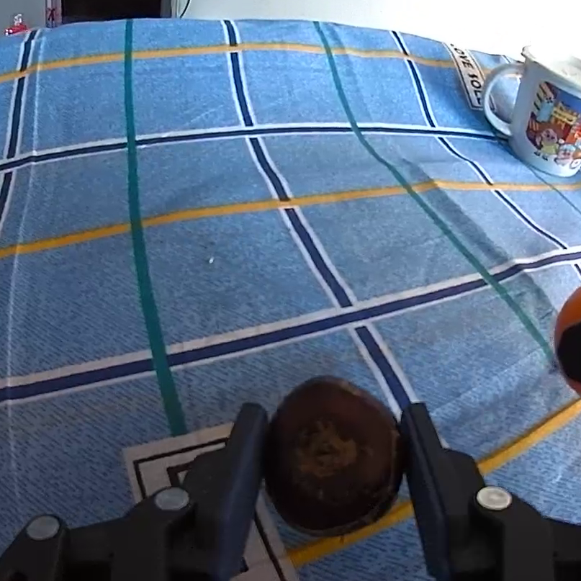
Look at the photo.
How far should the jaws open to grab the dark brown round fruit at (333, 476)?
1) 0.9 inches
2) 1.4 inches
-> 2) 1.4 inches
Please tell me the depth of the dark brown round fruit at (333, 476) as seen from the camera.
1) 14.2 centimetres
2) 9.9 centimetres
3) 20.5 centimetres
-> 2) 9.9 centimetres
